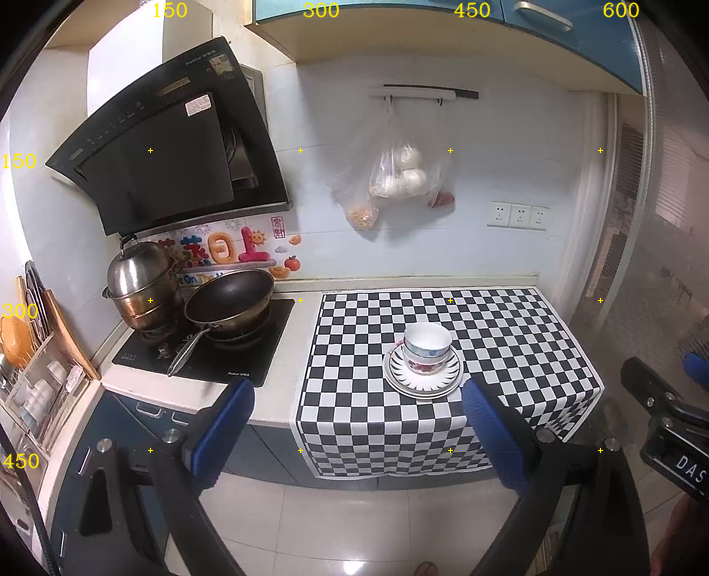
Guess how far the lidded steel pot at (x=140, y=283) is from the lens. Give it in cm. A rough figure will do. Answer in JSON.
{"value_cm": 63}

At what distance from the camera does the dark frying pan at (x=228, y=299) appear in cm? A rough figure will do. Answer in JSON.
{"value_cm": 83}

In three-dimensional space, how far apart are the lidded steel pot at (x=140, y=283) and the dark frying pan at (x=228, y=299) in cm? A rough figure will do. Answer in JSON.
{"value_cm": 31}

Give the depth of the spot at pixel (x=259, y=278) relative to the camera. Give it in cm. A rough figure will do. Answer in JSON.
{"value_cm": 82}

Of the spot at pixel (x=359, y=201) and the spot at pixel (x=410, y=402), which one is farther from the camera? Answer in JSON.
{"value": "spot at pixel (x=359, y=201)"}

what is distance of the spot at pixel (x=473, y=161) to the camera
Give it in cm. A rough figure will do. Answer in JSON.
{"value_cm": 67}

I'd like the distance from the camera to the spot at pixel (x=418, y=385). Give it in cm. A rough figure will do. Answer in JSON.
{"value_cm": 57}

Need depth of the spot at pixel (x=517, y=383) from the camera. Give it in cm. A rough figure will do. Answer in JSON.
{"value_cm": 56}

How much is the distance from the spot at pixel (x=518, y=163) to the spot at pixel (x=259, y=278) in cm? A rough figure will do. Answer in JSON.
{"value_cm": 90}

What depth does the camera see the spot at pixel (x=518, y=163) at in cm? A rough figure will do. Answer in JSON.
{"value_cm": 65}

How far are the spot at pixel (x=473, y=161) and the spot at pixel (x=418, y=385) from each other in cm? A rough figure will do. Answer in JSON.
{"value_cm": 64}

